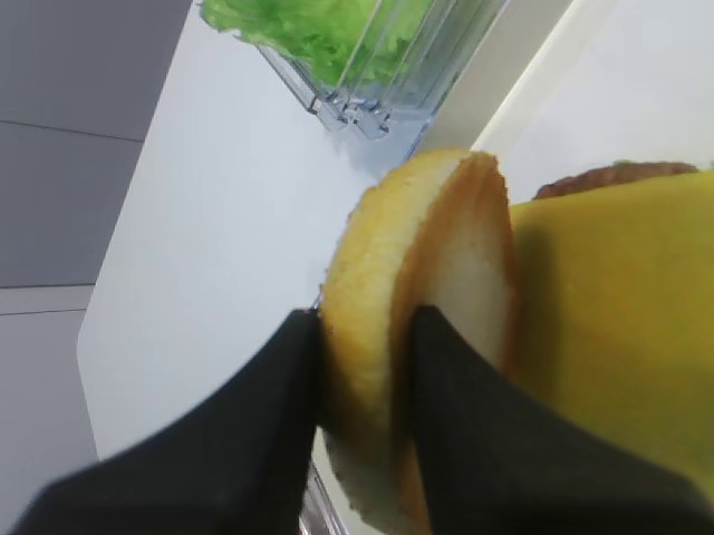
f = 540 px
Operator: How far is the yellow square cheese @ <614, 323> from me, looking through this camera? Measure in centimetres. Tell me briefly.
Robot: Somewhere near 15.2 cm.
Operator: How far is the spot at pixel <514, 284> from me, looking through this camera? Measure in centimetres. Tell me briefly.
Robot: Somewhere near 16.5 cm.
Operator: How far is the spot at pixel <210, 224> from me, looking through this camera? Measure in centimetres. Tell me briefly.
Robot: Somewhere near 45.1 cm.
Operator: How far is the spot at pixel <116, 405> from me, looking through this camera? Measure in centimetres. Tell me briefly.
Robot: Somewhere near 61.0 cm.
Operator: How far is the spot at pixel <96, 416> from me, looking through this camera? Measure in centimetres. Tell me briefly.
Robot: Somewhere near 66.3 cm.
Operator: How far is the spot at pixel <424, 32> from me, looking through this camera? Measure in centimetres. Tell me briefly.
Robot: Somewhere near 22.0 cm.
